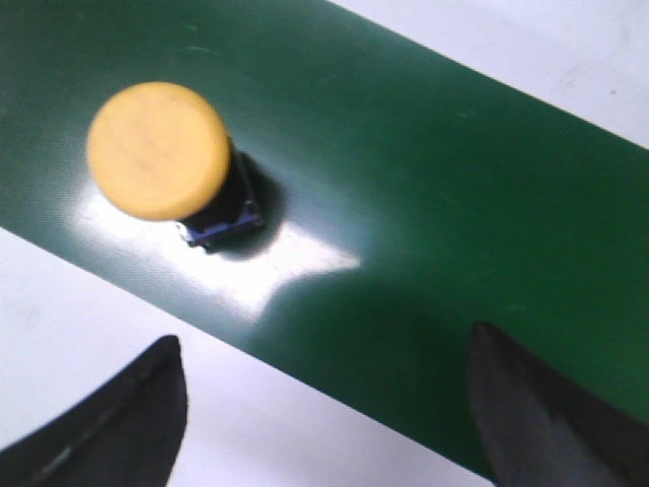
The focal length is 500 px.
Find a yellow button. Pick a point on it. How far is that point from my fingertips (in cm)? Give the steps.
Where the fingertips would meet: at (330, 367), depth ≈ 11.7 cm
Yellow button: at (158, 144), depth ≈ 13.4 cm
Ahead = object depth - fingertip depth = 13.4 - 11.7 = 1.7 cm
Right of the fingertips ≈ -4.6 cm
Down from the fingertips ≈ -5.6 cm
Straight-line distance = sqrt(ahead^2 + right^2 + down^2) = sqrt(1.7^2 + (-4.6)^2 + (-5.6)^2) = 7.4 cm
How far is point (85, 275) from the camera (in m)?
0.271
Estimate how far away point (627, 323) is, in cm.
19.9
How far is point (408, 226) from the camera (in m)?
0.204
